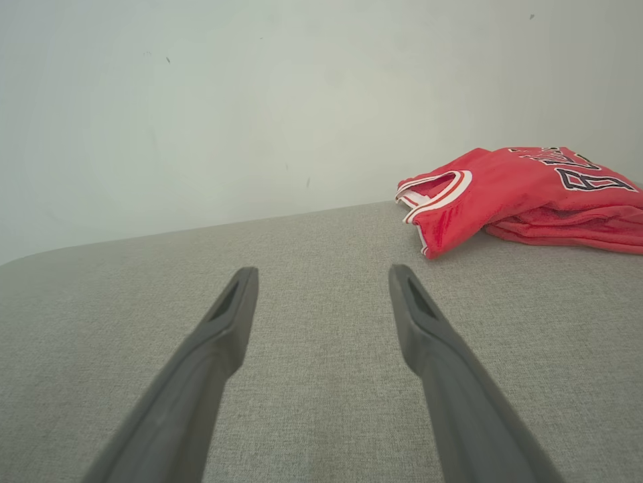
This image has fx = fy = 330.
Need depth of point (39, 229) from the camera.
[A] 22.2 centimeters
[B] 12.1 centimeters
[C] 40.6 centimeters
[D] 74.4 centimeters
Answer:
[D] 74.4 centimeters
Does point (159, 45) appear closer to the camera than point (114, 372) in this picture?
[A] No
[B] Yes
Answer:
[A] No
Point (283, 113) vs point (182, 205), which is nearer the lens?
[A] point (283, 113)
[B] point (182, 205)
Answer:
[A] point (283, 113)
